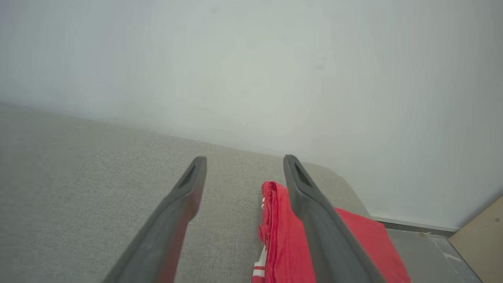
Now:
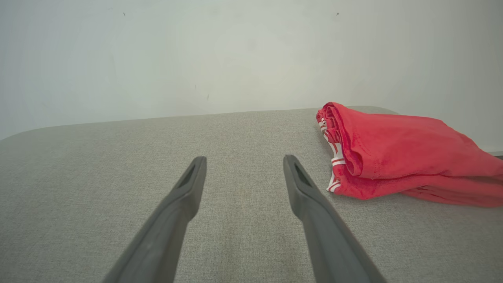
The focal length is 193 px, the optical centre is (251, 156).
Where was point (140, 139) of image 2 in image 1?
[42, 162]
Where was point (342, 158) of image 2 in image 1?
[264, 267]
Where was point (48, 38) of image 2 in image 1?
out of view
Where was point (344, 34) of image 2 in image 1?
[321, 89]
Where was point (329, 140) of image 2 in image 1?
[260, 238]
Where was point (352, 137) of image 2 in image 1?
[280, 252]
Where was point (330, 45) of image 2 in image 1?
[304, 94]
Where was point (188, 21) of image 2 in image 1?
[157, 22]
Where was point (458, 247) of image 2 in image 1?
out of view
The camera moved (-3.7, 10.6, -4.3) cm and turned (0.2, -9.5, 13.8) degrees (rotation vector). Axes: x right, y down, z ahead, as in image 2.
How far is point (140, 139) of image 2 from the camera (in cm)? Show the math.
Match in image 1: (42, 162)
Lens distortion: too large to triangulate
Depth ≈ 35.0 cm
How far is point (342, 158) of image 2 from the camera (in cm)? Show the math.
Match in image 1: (264, 267)
Lens distortion: small
With the camera's turn undone = (264, 267) rotated by (-0.2, 9.5, -13.8) degrees = (324, 262)
Shift in y = 262 - 158 = 104 px
Pixels from centre = 262 - 156 = 106 px
Depth = (focal length * move down - pixels from centre * move ahead) / shift = (193 * 10.6 - 106 * (-4.3)) / 104 = (2045.8 - (-455.8)) / 104 = 2501.6 / 104 = 24.1 cm
